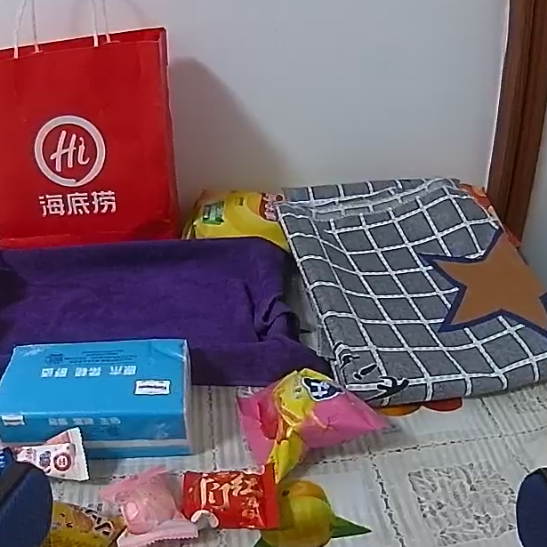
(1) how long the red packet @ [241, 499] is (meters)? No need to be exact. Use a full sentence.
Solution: The estimated length of the red packet @ [241, 499] is 0.07 m.
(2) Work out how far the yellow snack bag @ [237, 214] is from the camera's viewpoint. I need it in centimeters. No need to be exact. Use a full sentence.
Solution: Measured from the camera, the yellow snack bag @ [237, 214] is 66 cm away.
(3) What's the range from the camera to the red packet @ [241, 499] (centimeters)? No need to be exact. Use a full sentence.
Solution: In this image, the depth of the red packet @ [241, 499] is roughly 36 cm.
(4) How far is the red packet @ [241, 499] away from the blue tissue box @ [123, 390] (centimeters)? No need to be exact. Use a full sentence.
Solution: A string stretched from the red packet @ [241, 499] to the blue tissue box @ [123, 390] would measure 12 cm.
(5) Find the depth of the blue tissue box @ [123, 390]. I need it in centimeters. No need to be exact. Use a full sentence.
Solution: The blue tissue box @ [123, 390] appears at a camera distance of 39 cm.
